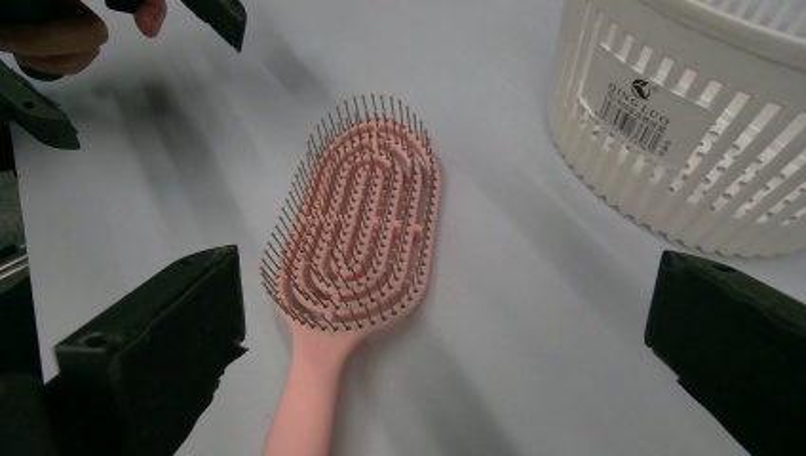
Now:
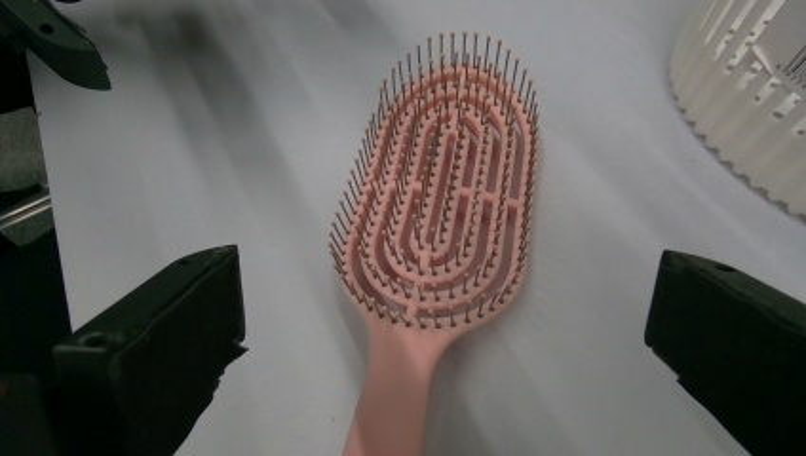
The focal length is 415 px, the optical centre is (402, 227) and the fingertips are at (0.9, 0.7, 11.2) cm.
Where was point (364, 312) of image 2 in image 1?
[289, 321]
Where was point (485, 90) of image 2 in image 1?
[395, 138]
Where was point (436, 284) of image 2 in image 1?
[349, 295]
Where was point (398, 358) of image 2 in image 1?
[314, 355]
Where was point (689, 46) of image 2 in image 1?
[556, 108]
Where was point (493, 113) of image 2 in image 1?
[402, 156]
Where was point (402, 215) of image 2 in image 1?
[325, 243]
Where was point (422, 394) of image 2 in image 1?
[333, 383]
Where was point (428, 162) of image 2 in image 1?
[348, 198]
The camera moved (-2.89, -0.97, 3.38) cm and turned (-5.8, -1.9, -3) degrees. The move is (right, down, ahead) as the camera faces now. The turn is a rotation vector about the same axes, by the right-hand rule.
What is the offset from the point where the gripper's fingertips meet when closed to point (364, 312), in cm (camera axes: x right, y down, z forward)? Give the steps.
In image 1: (289, 321)
Lens distortion: small
Corrected for the turn = (289, 321) rotated by (5.8, 1.9, 3) degrees = (302, 272)
Parallax in x = 302 - 364 = -62 px
Pixels from centre = 302 - 402 = -100 px
Depth = (focal length · move right - pixels from centre · move ahead) / parallax = (415 · (-2.89) - (-100) · 3.38) / (-62) = (-1199.35 - (-338)) / (-62) = -861.35 / (-62) = 13.9 cm
Right of the camera = (x - centre x) · depth / focal length = (364 - 402) · 13.9 / 415 = -1.3 cm
Down from the camera = (y - centre y) · depth / focal length = (312 - 227) · 13.9 / 415 = 2.8 cm
Offset = (right, down, depth) - fingertips = (-1.3, 2.8, 13.9) - (0.9, 0.7, 11.2) = (-2.2, 2.1, 2.7) cm
Between the fingers? no
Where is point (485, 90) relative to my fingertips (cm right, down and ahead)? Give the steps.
In image 1: (395, 138)
Lens distortion: small
Corrected for the turn = (395, 138) rotated by (5.8, 1.9, 3) degrees = (415, 93)
Parallax in x = 415 - 485 = -70 px
Pixels from centre = 415 - 402 = 13 px
Depth = (focal length · move right - pixels from centre · move ahead) / parallax = (415 · (-2.89) - 13 · 3.38) / (-70) = (-1199.35 - 43.94) / (-70) = -1243.29 / (-70) = 17.8 cm
Right of the camera = (x - centre x) · depth / focal length = (485 - 402) · 17.8 / 415 = 3.6 cm
Down from the camera = (y - centre y) · depth / focal length = (90 - 227) · 17.8 / 415 = -5.9 cm
Offset = (right, down, depth) - fingertips = (3.6, -5.9, 17.8) - (0.9, 0.7, 11.2) = (2.7, -6.6, 6.6) cm
Between the fingers? no
